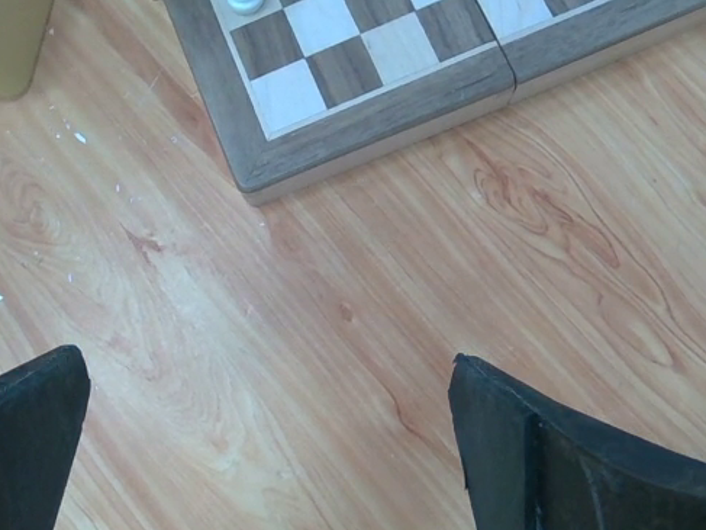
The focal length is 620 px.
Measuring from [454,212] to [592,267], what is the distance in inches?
2.80

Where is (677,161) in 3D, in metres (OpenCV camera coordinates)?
(0.159, -0.050, 0.326)

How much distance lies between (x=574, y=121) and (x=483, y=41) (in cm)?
6.3

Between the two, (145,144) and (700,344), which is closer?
(700,344)

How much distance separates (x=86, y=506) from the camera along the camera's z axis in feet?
0.963

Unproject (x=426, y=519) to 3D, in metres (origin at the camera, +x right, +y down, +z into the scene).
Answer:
(0.034, 0.119, 0.292)

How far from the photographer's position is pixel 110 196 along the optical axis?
327 mm

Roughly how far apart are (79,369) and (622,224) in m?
0.269

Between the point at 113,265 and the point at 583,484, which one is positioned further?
the point at 113,265

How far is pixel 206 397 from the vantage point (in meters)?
0.304

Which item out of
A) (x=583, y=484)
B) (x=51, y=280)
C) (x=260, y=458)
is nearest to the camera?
(x=583, y=484)

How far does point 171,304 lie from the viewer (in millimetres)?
315

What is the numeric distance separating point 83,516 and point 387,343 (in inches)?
6.86

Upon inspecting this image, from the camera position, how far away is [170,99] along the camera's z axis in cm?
33.9

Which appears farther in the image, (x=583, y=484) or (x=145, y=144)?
(x=145, y=144)

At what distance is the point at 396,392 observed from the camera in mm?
304

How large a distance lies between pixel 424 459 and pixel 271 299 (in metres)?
0.107

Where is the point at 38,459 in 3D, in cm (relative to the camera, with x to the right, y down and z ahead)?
(-6.1, 3.8, 11.4)

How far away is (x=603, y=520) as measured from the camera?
7.7cm

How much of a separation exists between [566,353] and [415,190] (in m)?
0.108

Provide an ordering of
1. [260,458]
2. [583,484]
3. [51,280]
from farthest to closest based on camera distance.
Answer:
1. [51,280]
2. [260,458]
3. [583,484]

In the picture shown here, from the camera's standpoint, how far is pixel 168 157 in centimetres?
33.1

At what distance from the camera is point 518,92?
0.320 metres
